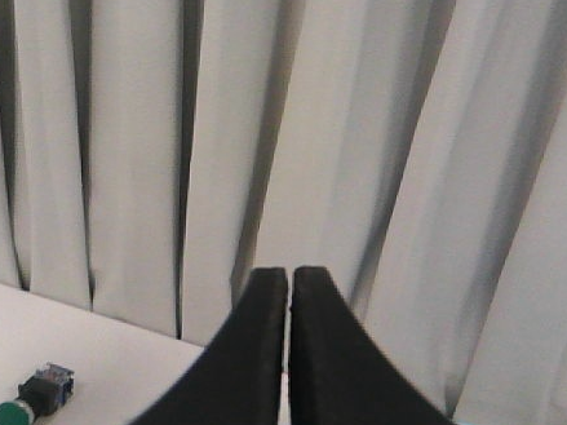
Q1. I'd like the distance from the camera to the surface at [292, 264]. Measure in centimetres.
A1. I'd estimate 67.5 centimetres.

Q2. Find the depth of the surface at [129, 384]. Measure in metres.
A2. The camera is 0.718 metres from the surface at [129, 384].

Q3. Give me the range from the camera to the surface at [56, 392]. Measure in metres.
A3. 0.662 metres, roughly.

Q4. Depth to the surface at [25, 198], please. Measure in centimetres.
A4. About 77.9 centimetres.

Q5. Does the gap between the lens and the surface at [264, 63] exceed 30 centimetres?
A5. yep

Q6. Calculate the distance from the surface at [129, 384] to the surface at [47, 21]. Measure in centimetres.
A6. I'd say 39.4 centimetres.

